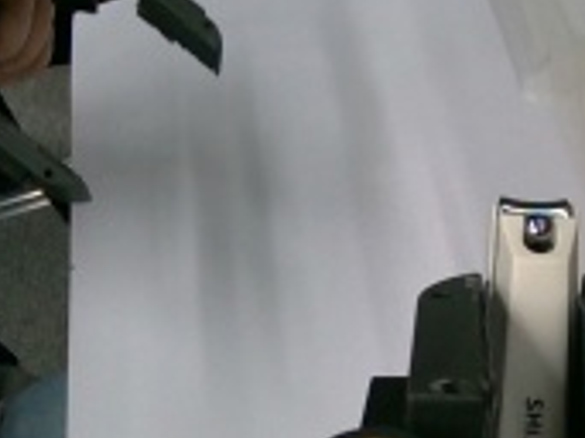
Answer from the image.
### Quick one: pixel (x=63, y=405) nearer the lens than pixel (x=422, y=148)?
No.

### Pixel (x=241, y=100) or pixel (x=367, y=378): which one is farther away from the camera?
Pixel (x=241, y=100).

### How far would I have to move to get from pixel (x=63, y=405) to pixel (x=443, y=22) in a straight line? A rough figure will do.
331 mm.

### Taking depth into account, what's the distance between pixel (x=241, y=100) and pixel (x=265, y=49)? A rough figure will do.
39 mm.

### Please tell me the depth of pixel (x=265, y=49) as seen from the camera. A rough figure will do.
477 mm.

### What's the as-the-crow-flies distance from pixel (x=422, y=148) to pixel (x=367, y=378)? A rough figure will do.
130 mm.

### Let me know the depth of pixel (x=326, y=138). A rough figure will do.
425 mm.

